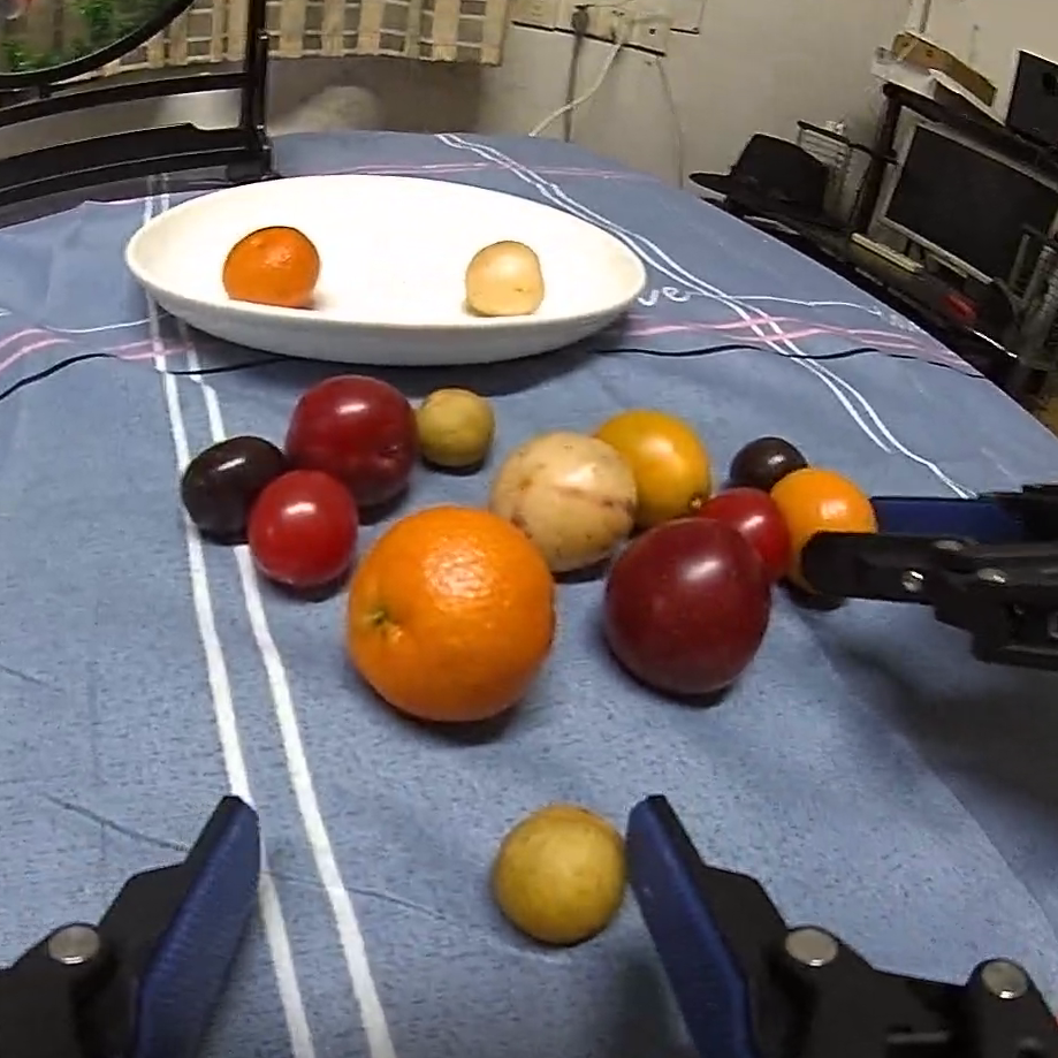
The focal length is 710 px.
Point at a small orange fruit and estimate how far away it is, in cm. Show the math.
Pixel: (450, 617)
Edge pixels: (451, 507), (451, 722)
Span in the image = 722 - 507 = 215 px
True span ≈ 4.4 cm
Distance from the camera = focal length × true span / span in the image = 710 × 4.4 / 215 = 14.5 cm
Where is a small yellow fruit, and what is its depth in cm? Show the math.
Pixel: (450, 420)
Edge pixels: (455, 388), (455, 469)
Span in the image = 469 - 388 = 81 px
True span ≈ 2.6 cm
Distance from the camera = focal length × true span / span in the image = 710 × 2.6 / 81 = 22.8 cm
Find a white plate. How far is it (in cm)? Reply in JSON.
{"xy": [398, 243], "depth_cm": 36.9}
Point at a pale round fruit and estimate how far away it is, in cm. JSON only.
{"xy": [558, 872], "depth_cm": 11.4}
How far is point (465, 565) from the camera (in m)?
0.136
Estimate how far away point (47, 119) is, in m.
0.788
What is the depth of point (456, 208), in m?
0.391
